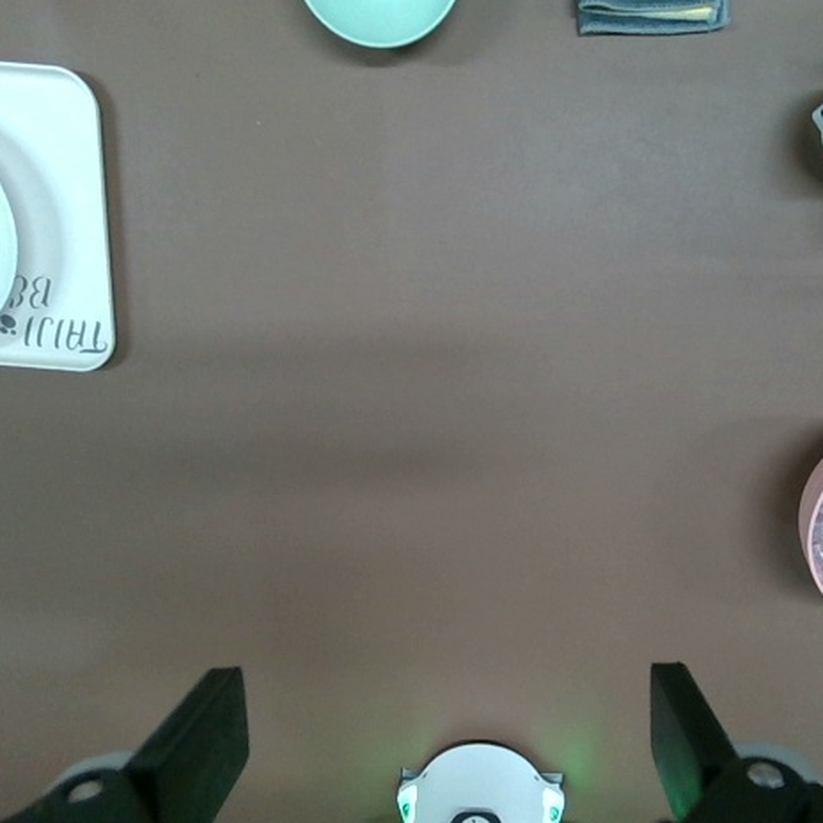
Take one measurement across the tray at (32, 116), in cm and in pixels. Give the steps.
True span ~ 26.7 cm
Opposite edges: (19, 64), (19, 366)
Span in pixels = 366 - 64 = 302 px
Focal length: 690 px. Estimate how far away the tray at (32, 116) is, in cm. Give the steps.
Distance from the camera = focal length * true span / span in pixels = 690 * 26.7 / 302 = 61.0 cm
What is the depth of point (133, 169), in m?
0.610
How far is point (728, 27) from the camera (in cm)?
56.7
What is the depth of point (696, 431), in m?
0.658
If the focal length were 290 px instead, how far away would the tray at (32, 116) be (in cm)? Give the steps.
Distance from the camera = focal length * true span / span in pixels = 290 * 26.7 / 302 = 25.6 cm
